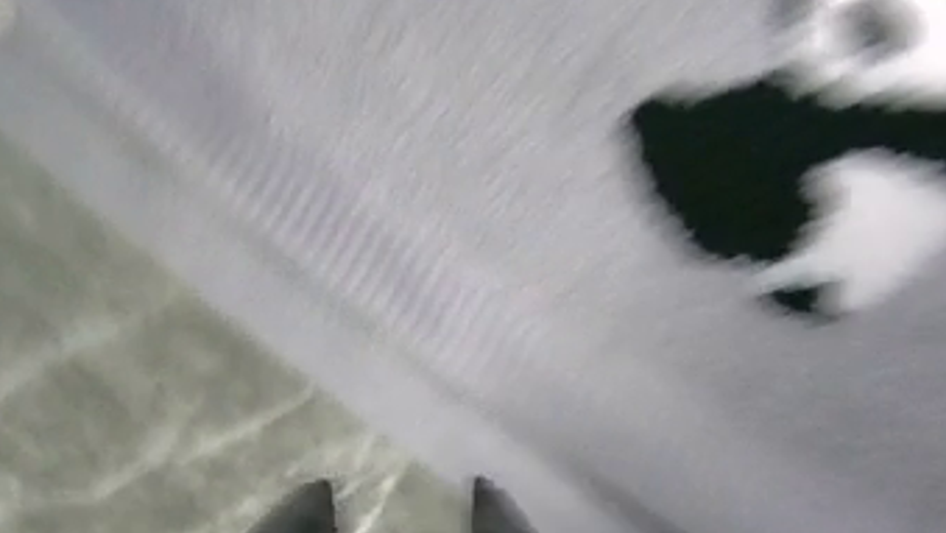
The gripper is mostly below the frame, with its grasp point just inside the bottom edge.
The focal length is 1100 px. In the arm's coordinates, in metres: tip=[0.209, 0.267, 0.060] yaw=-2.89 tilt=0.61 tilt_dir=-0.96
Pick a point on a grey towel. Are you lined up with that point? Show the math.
Grey towel: pixel (779, 104)
Going straight down, the gripper lands at: (484, 391)
Offset right in the picture ≈ 0.047 m
Offset up in the picture ≈ 0.052 m
Picture right, in the arm's axes = (cos(yaw), sin(yaw)) = (cos(-2.89), sin(-2.89)) = (-0.969, -0.249)
Picture up, in the arm's axes = (-sin(yaw), cos(yaw)) = (0.249, -0.969)
Move = offset right × picture right + offset up × picture up = 0.047 × (-0.969, -0.249) + 0.052 × (0.249, -0.969) = (-0.033, -0.062) m
New position = tip + move = (0.209, 0.267) + (-0.033, -0.062) = (0.176, 0.205) m
Length of the move = √((-0.033)² + (-0.062)²) = 0.070 m
Lined up (within 0.02 m)? 0.070 ≥ 0.02, so no
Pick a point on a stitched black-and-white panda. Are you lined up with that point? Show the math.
Stitched black-and-white panda: pixel (933, 18)
Going straight down, the gripper lands at: (484, 391)
Offset right in the picture ≈ 0.068 m
Offset up in the picture ≈ 0.065 m
Picture right, in the arm's axes = (cos(yaw), sin(yaw)) = (cos(-2.89), sin(-2.89)) = (-0.969, -0.249)
Picture up, in the arm's axes = (-sin(yaw), cos(yaw)) = (0.249, -0.969)
Move = offset right × picture right + offset up × picture up = 0.068 × (-0.969, -0.249) + 0.065 × (0.249, -0.969) = (-0.050, -0.080) m
New position = tip + move = (0.209, 0.267) + (-0.050, -0.080) = (0.159, 0.187) m
Length of the move = √((-0.050)² + (-0.080)²) = 0.094 m
Lined up (within 0.02 m)? 0.094 ≥ 0.02, so no
